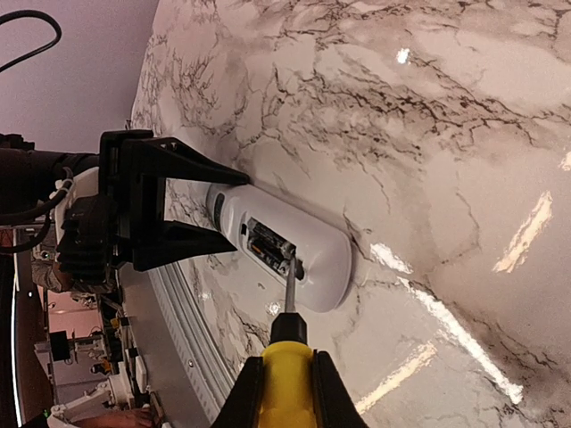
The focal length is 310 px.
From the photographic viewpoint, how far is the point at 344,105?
5.87 inches

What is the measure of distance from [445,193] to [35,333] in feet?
16.928

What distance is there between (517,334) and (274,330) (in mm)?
91

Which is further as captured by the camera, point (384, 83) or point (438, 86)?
point (384, 83)

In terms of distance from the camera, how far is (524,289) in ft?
0.271

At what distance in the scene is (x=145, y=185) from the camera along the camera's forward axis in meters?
0.220

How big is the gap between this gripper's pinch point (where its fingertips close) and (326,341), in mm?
78

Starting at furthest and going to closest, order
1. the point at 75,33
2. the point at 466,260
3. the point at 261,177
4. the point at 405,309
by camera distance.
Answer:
the point at 75,33 > the point at 261,177 > the point at 405,309 > the point at 466,260

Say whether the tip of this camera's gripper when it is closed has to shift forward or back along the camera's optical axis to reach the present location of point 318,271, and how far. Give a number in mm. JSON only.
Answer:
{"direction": "forward", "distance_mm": 52}

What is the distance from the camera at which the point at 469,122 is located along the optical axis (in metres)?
0.099

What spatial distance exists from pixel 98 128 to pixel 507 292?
823mm

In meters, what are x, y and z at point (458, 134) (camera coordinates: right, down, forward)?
(0.070, -0.030, 0.103)

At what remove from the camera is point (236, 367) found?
0.830ft

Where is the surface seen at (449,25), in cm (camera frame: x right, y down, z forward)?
(7.1, -7.8, 9.8)

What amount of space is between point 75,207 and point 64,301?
4.158 m

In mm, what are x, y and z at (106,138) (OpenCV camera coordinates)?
(-115, -49, 180)

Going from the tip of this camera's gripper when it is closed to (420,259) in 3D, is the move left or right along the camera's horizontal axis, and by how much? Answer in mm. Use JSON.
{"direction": "right", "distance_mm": 57}

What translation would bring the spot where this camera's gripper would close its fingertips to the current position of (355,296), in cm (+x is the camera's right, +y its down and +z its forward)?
(3.6, -0.9, 5.4)

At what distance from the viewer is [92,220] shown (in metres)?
0.124

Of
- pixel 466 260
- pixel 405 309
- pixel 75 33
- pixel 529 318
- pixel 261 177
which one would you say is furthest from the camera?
pixel 75 33

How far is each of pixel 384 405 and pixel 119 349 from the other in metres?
3.334

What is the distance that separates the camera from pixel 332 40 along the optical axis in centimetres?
15.2

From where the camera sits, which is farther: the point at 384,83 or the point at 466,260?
the point at 384,83

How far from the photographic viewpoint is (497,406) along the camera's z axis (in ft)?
0.276

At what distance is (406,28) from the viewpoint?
0.115m

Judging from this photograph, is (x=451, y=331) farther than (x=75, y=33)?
No

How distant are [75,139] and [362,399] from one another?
806mm
